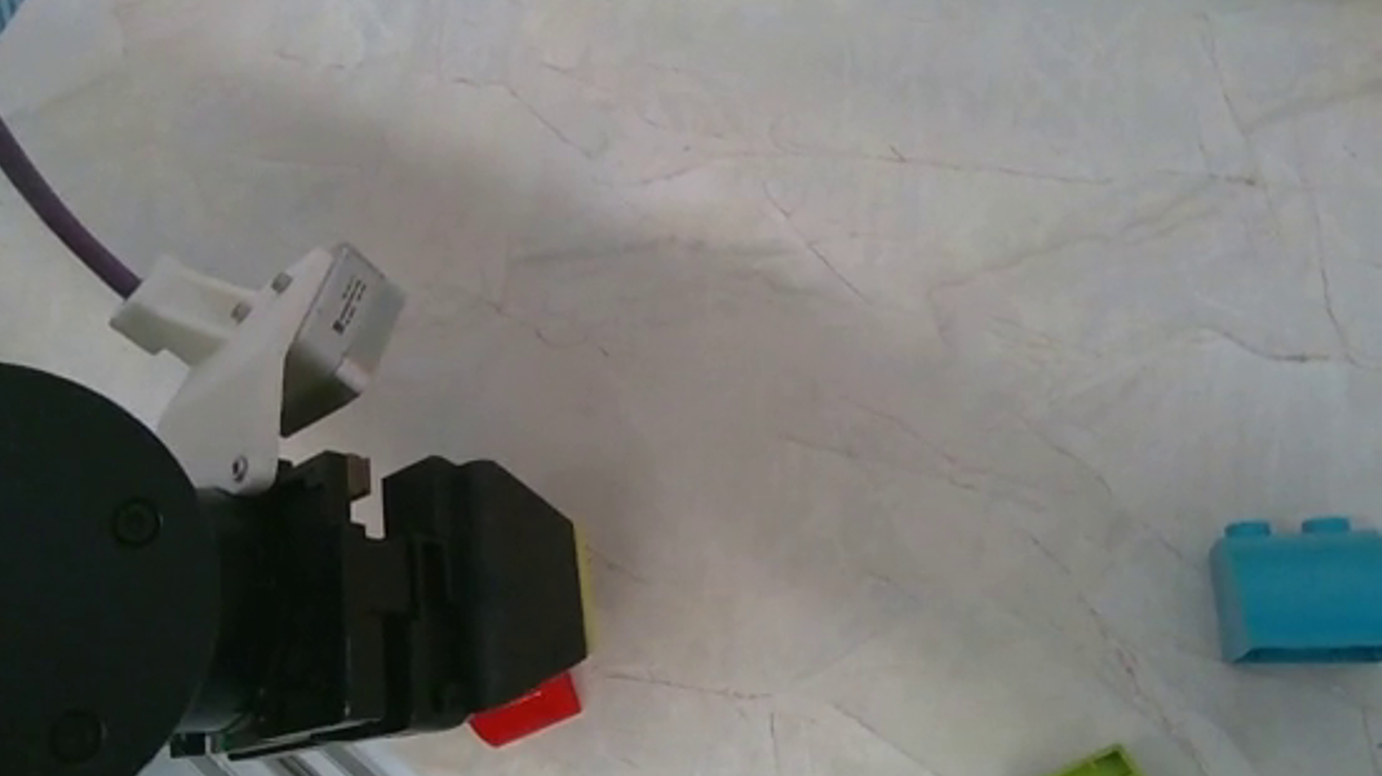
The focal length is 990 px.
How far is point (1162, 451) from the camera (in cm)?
26.1
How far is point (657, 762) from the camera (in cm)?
29.2
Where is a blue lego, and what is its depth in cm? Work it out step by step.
Pixel: (1295, 597)
Edges: (1295, 536), (1295, 662)
Size in the image = 662 - 536 = 126 px
Real size ~ 2.9 cm
Depth = focal length * real size / size in the image = 990 * 2.9 / 126 = 22.8 cm
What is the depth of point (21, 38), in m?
0.56
